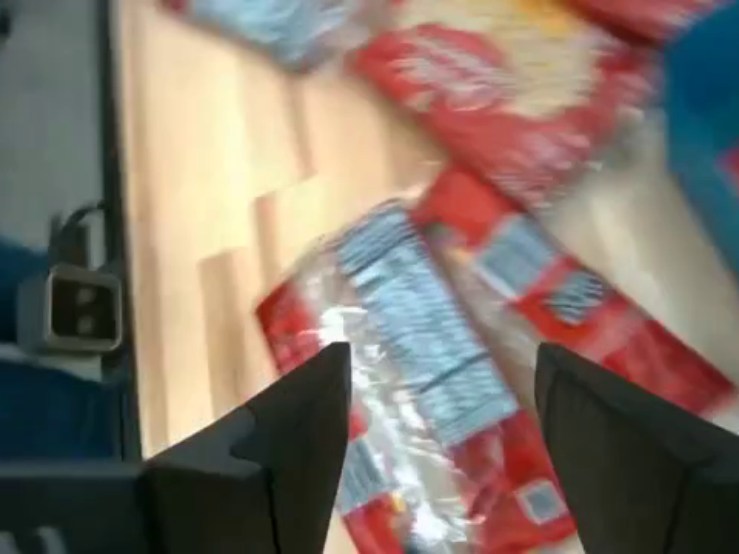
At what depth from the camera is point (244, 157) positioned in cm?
32.8

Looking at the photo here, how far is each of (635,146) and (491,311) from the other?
0.11 metres

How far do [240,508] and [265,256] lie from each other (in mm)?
266

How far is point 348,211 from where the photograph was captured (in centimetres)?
29.4

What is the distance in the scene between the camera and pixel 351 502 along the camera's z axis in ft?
0.85

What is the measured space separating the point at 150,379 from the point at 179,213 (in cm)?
11.0

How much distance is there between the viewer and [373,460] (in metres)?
0.26

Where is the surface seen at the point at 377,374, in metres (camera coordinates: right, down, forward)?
(0.005, 0.053, 0.269)

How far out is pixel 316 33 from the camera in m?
0.32

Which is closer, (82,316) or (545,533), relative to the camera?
(545,533)

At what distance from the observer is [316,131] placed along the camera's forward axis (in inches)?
12.24

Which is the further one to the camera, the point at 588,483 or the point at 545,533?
the point at 545,533

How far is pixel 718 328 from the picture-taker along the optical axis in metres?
0.21

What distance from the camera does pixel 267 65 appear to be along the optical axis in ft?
1.10

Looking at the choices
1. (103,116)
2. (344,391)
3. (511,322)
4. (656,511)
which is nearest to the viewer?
(656,511)

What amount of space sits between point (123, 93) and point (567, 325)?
0.35 metres

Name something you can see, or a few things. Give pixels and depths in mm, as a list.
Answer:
- labelled bag [414, 333]: 263 mm

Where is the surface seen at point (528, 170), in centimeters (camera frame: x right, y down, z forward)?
(8.4, -5.6, 25.7)
